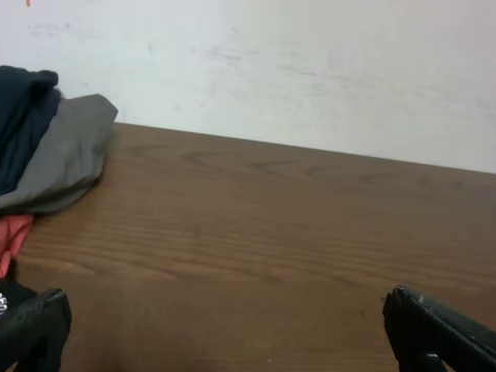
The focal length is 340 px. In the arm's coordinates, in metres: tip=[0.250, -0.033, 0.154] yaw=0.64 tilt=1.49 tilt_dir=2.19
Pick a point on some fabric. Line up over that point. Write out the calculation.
Fabric: at (64, 168)
Where the gripper would land: below the picture
Offset right in the picture ≈ -0.151 m
Offset up in the picture ≈ 0.249 m
Picture right, in the arm's axes = (cos(yaw), sin(yaw)) = (cos(0.64), sin(0.64)) = (0.802, 0.597)
Picture up, in the arm's axes = (-sin(yaw), cos(yaw)) = (-0.597, 0.802)
Move = offset right × picture right + offset up × picture up = -0.151 × (0.802, 0.597) + 0.249 × (-0.597, 0.802) = (-0.270, 0.110) m
Target = tip + move = (0.250, -0.033) + (-0.270, 0.110) = (-0.020, 0.077) m
Length of the move = √((-0.270)² + 0.110²) = 0.292 m
Lined up to begin with (within 0.02 m)? 0.292 ≥ 0.02, so no
